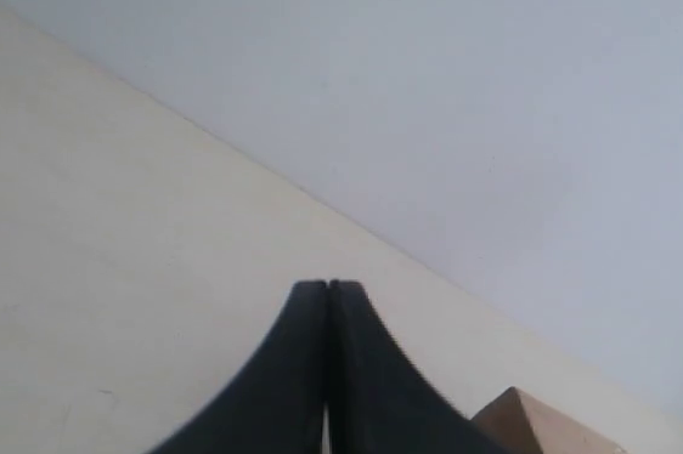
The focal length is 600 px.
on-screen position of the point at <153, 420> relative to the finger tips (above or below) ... below
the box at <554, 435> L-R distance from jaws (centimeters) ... 15.1 right
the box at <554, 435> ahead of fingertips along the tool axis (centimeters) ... 21.6
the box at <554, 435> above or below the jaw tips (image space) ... below
